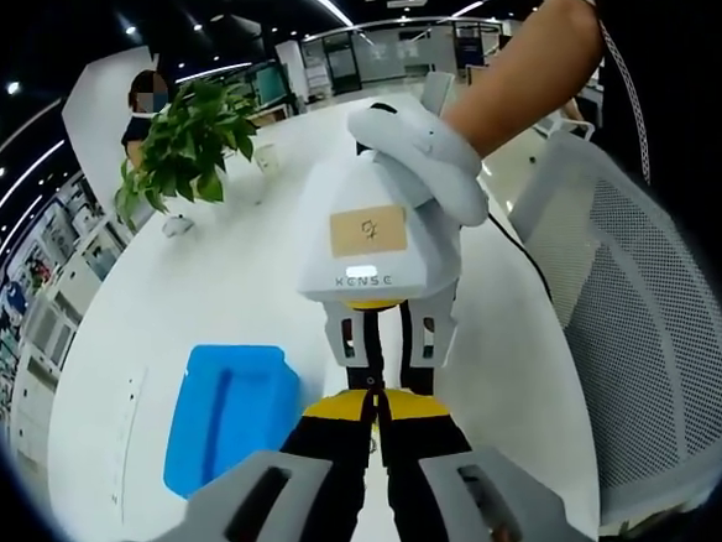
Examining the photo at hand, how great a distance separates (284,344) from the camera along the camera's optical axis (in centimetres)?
28.3

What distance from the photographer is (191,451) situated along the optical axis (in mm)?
177

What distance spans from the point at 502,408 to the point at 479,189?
0.199 m

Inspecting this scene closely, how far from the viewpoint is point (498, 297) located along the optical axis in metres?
0.262

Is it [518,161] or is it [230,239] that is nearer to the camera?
[230,239]

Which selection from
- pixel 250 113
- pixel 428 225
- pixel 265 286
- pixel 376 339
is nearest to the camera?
pixel 428 225

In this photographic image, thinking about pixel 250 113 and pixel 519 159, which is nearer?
pixel 250 113

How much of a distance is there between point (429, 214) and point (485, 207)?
2.0 cm

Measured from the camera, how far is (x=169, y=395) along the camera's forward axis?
0.255 m

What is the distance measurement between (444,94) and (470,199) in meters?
0.938

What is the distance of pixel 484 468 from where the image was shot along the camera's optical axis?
4.7cm

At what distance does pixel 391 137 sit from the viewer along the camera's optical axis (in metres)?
0.078

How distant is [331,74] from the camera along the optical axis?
4827 mm

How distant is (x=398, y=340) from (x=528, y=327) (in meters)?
0.140

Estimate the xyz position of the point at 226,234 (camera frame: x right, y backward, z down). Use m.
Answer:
(-0.287, -0.502, -0.077)

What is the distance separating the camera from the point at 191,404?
0.672 ft

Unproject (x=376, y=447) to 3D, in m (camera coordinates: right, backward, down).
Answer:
(0.011, -0.186, 0.150)

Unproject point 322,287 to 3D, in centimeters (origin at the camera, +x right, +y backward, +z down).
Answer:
(-1.3, -8.9, 0.6)

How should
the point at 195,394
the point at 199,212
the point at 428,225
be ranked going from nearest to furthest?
1. the point at 428,225
2. the point at 195,394
3. the point at 199,212

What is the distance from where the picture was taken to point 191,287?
404 millimetres

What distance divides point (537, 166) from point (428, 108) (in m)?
0.859

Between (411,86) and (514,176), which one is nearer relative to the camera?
(514,176)

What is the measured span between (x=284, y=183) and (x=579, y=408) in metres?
0.695
